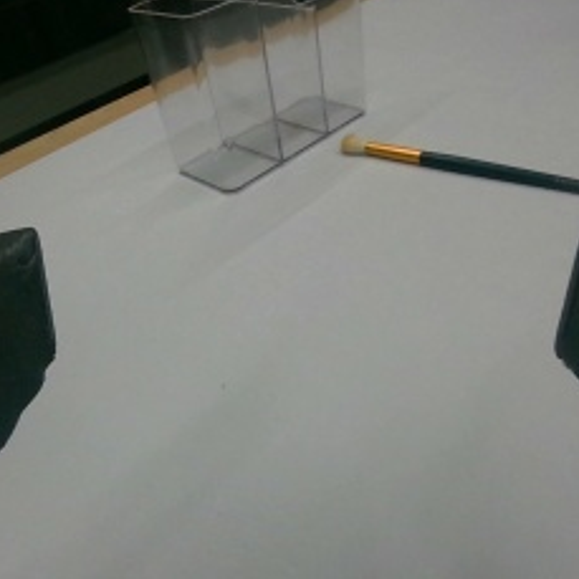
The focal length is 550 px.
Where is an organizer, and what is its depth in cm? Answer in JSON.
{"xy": [251, 34], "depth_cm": 28.9}
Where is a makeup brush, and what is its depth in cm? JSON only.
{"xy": [456, 165], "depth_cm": 30.3}
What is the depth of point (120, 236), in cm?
31.3
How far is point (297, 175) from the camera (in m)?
0.333
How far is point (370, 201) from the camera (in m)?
0.297
